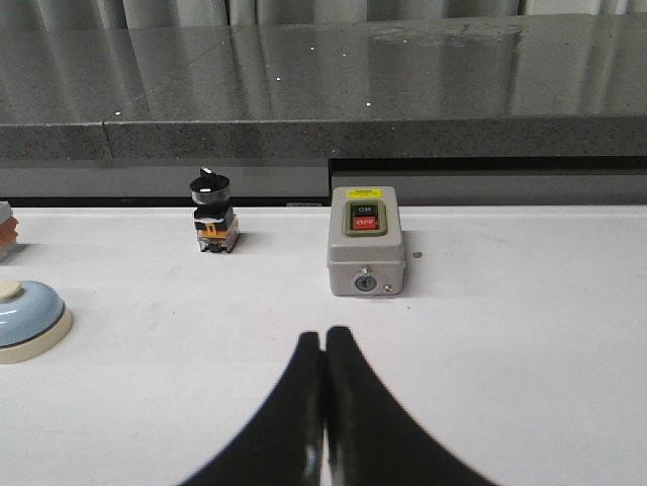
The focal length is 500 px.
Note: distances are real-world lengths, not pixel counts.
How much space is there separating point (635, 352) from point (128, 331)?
355 millimetres

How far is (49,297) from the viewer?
37.0 centimetres

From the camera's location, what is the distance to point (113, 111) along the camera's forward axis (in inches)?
20.77

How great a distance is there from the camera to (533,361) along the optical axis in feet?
1.083

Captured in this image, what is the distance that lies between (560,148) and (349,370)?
17.40 inches

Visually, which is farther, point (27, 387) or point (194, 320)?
point (194, 320)

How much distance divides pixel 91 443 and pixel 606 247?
1.399ft

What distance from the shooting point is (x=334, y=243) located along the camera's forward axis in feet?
1.236

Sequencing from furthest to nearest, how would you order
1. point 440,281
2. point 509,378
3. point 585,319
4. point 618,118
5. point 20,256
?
point 20,256
point 618,118
point 440,281
point 585,319
point 509,378

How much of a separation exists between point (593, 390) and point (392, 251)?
154 millimetres

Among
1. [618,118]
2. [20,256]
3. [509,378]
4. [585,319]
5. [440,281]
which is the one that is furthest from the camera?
[20,256]

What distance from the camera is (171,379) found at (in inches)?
13.09

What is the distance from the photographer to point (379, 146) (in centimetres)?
48.0

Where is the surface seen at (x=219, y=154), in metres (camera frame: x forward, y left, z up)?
(0.500, 0.101, 0.077)

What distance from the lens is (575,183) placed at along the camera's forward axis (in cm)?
50.0

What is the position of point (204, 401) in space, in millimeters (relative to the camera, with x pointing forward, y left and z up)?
(316, 73, -107)

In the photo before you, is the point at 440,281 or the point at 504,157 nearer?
the point at 440,281

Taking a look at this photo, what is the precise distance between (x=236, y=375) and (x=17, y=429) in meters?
0.132

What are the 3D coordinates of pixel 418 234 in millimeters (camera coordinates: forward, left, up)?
(475, -93, -3)

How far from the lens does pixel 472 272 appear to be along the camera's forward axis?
41.8 centimetres

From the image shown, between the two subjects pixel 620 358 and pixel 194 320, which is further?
pixel 194 320

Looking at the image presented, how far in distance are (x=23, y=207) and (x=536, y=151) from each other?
1.790 ft

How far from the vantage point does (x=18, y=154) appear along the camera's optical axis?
0.519 meters
